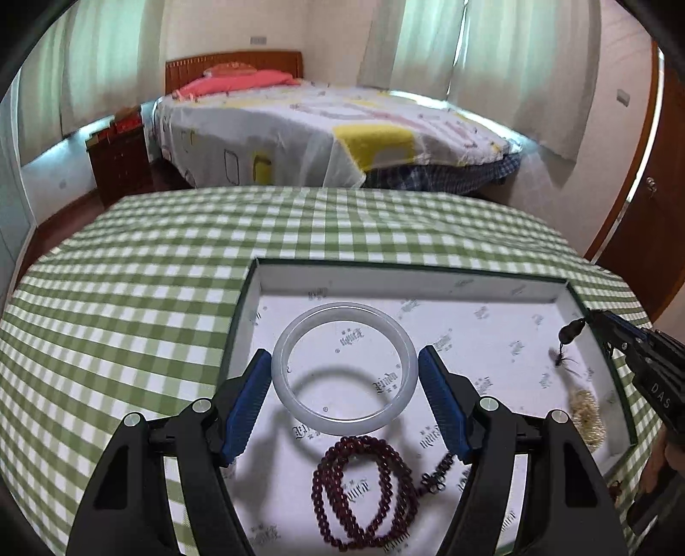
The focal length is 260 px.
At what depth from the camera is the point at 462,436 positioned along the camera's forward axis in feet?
0.21

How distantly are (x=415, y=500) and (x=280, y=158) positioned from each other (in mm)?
569

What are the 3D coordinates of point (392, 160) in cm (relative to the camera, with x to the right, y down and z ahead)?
(9.4, -25.8, 48.8)

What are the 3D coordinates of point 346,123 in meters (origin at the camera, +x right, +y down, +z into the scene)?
(0.002, -0.312, 0.434)

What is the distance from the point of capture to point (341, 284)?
20.8 centimetres

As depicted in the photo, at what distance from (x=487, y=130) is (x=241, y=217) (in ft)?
4.70

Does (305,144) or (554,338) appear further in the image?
(305,144)

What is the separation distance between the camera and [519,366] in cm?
18.1

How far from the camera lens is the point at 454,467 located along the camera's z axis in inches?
4.94

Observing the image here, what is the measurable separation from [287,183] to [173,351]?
42.8 centimetres

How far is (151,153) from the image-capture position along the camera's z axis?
4.805ft

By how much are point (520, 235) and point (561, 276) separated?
132 millimetres

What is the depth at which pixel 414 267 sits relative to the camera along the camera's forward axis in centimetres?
20.5

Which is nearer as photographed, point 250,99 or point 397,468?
point 397,468

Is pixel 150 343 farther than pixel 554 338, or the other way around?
pixel 554 338

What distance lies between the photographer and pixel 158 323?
0.574 ft

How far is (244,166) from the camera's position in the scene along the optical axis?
1.945 feet
